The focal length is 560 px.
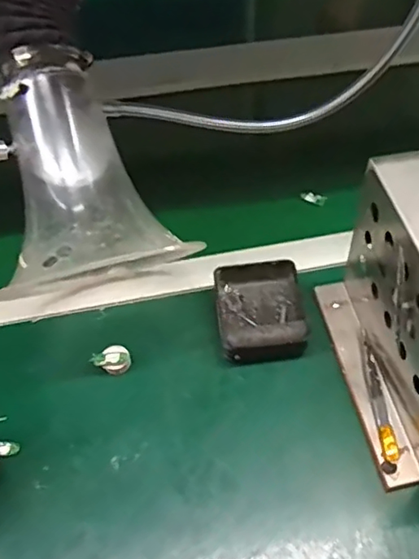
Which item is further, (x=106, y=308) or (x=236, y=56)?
(x=236, y=56)

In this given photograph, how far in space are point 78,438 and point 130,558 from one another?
10.7cm

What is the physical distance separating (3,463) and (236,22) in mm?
897

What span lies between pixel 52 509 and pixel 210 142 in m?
0.868

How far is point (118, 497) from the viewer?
0.432m

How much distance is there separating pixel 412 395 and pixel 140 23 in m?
0.832

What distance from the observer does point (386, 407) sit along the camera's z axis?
442 mm

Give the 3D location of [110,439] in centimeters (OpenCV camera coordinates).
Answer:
(-7.9, 13.2, 46.1)

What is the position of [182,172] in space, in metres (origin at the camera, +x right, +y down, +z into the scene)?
(-0.050, -0.215, 1.179)

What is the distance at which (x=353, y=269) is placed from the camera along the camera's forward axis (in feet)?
1.724

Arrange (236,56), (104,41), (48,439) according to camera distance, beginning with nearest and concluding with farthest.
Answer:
(48,439) < (236,56) < (104,41)

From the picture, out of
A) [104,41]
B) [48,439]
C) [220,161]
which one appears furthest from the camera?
[220,161]

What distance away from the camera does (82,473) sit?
0.446 metres

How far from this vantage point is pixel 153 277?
56.0 cm

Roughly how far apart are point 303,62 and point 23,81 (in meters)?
0.462

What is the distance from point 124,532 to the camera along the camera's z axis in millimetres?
414

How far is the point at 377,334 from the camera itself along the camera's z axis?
468mm

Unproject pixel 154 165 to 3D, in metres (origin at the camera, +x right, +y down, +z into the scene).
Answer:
(-0.106, -0.226, 1.165)

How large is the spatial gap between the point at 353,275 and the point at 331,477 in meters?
0.191

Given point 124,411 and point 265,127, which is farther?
point 265,127

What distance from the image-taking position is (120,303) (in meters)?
0.545

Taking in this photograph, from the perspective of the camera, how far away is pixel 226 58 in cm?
79.3

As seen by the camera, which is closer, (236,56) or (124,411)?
(124,411)
